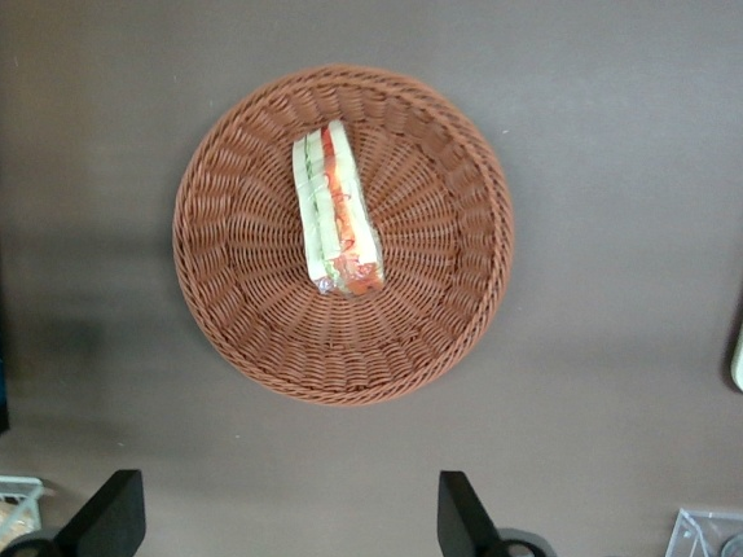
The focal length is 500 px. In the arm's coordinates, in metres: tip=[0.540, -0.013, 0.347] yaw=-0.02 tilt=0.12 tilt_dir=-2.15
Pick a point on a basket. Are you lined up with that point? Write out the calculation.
Basket: at (227, 298)
Where the gripper would land: (340, 277)
Offset right in the image ≈ -0.108 m
Offset up in the image ≈ -0.016 m
Image right, in the arm's axes = (cos(yaw), sin(yaw)) = (cos(-0.02), sin(-0.02)) = (1.000, -0.020)
Image up, in the arm's axes = (-sin(yaw), cos(yaw)) = (0.020, 1.000)
Move = offset right · image right + offset up · image up = -0.108 · (1.000, -0.020) + (-0.016) · (0.020, 1.000) = (-0.108, -0.014) m
Goal = tip + move = (0.540, -0.013) + (-0.108, -0.014) = (0.432, -0.027) m
Length of the move = √((-0.108)² + (-0.014)²) = 0.109 m
Lined up (within 0.02 m)? 0.109 ≥ 0.02, so no
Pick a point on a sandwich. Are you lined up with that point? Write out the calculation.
Sandwich: at (335, 209)
Where the gripper would land: (340, 277)
Offset right in the image ≈ 0.002 m
Offset up in the image ≈ 0.072 m
Image right, in the arm's axes = (cos(yaw), sin(yaw)) = (cos(-0.02), sin(-0.02)) = (1.000, -0.020)
Image up, in the arm's axes = (-sin(yaw), cos(yaw)) = (0.020, 1.000)
Move = offset right · image right + offset up · image up = 0.002 · (1.000, -0.020) + 0.072 · (0.020, 1.000) = (0.003, 0.072) m
Goal = tip + move = (0.540, -0.013) + (0.003, 0.072) = (0.543, 0.059) m
Length of the move = √(0.003² + 0.072²) = 0.072 m
Lined up (within 0.02 m)? 0.072 ≥ 0.02, so no
